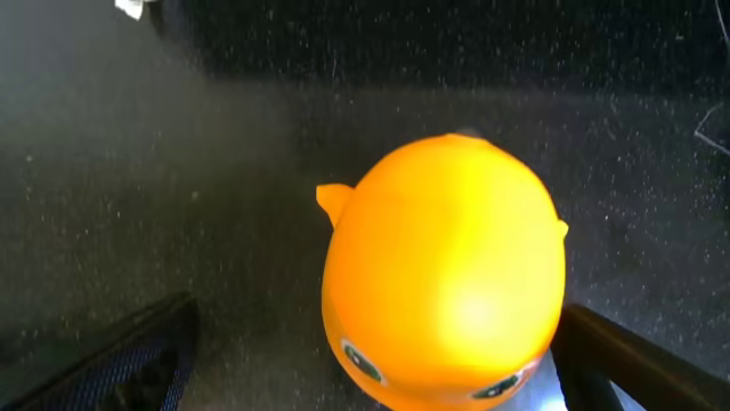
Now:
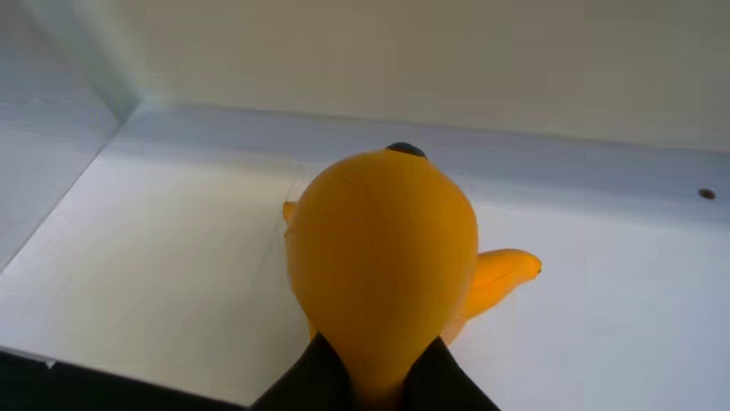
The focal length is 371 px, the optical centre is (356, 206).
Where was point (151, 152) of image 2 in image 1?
out of view
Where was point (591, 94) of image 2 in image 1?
out of view
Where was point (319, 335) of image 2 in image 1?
on the gripper
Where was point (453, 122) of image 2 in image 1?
out of view
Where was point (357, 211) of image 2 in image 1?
moved
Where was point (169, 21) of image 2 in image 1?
out of view
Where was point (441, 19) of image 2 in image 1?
out of view
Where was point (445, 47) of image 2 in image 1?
out of view
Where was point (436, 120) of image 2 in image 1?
out of view
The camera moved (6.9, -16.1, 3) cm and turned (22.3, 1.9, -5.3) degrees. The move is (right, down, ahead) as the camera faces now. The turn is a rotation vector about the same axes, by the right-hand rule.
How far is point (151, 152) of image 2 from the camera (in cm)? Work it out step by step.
Match in image 1: out of view, so can't triangulate
Depth ≈ 27.8 cm
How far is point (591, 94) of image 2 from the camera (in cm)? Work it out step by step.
Match in image 1: out of view, so can't triangulate
Depth ≈ 21.7 cm
